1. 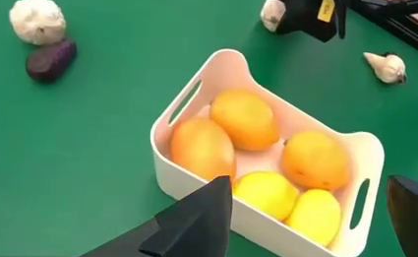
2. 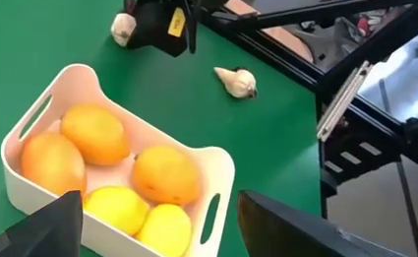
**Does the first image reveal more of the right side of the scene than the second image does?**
No

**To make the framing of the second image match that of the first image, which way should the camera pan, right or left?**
Left

